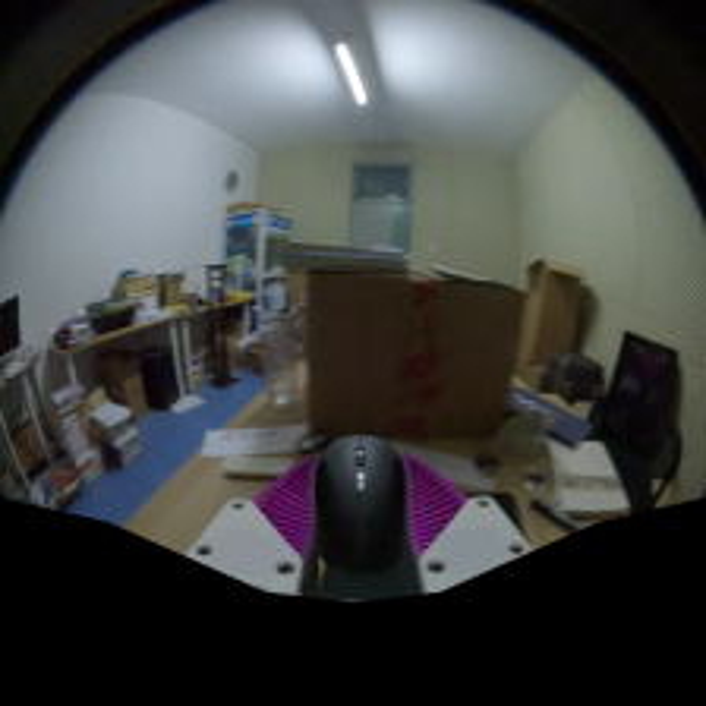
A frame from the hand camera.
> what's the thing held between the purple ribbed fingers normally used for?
moving a computer's cursor and clicking
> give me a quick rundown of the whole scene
It's a cluttered room with pale walls, a blue floor and a lit strip light on the ceiling. A gripper is over a desk with a big brown box and papers on it. More tables and shelves piled with stuff run along the left side, and there's a black chair on the right.
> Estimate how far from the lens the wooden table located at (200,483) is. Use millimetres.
Approximately 350 millimetres
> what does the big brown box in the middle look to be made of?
cardboard
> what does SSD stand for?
solid-state drive
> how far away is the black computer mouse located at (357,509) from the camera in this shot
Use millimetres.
Approximately 110 millimetres
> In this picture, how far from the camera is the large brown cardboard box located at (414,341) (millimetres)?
Approximately 465 millimetres
